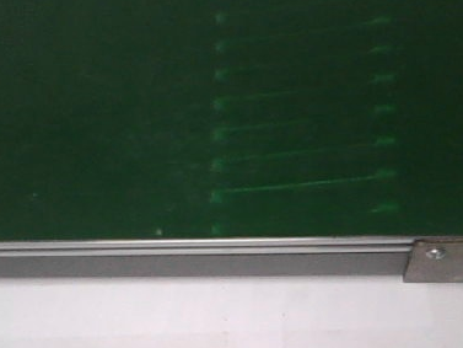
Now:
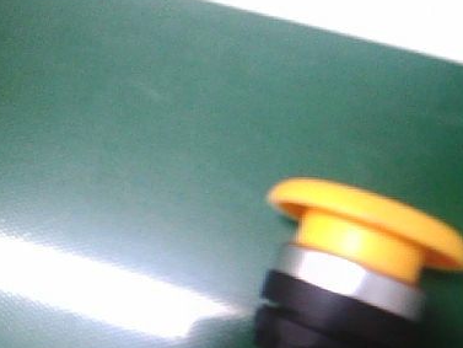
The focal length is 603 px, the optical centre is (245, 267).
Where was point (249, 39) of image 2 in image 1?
out of view
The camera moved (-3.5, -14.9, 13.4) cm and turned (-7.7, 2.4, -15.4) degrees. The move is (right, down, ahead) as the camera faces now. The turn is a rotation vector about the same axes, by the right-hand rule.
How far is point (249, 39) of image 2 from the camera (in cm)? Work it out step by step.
In image 1: out of view, so can't triangulate
Depth ≈ 14.4 cm
